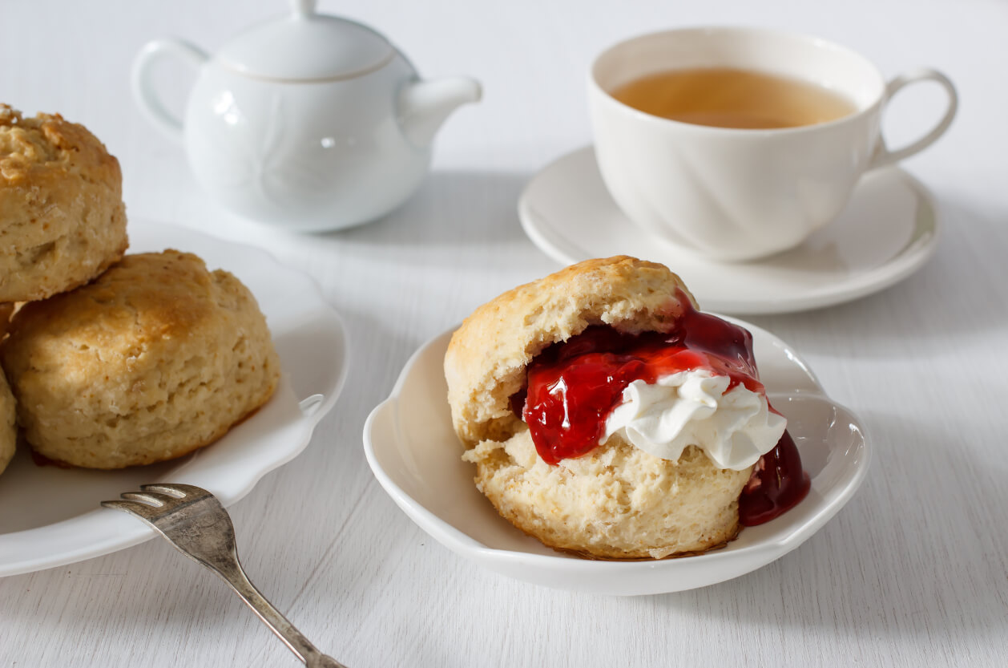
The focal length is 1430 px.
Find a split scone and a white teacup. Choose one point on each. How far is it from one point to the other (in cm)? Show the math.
Split scone: at (617, 414), depth ≈ 34.4 cm
White teacup: at (743, 163), depth ≈ 46.5 cm
Offset across the image ≈ 9.0 cm
Depth offset = 46.5 - 34.4 = 12.1 cm
Total distance = √(offset across the image² + depth offset²) = √(9.0² + 12.1²) = 15.1 cm
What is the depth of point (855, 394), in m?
0.442
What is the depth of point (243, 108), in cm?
50.3
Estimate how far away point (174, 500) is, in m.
0.365
